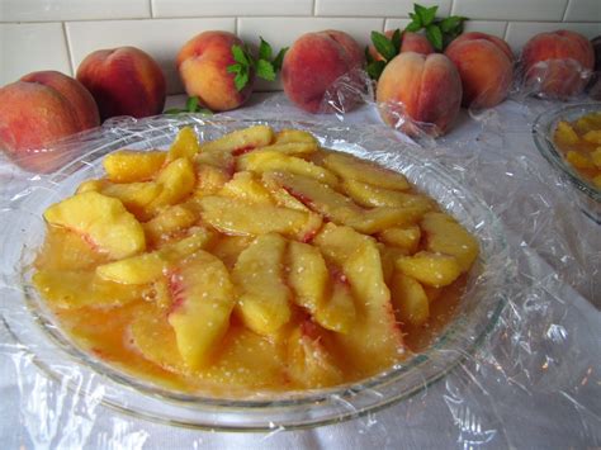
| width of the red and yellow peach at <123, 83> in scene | 6.5 cm |
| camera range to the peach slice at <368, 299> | 41.0 cm |
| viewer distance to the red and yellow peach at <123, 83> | 61.8 cm |
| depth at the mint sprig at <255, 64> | 68.0 cm |
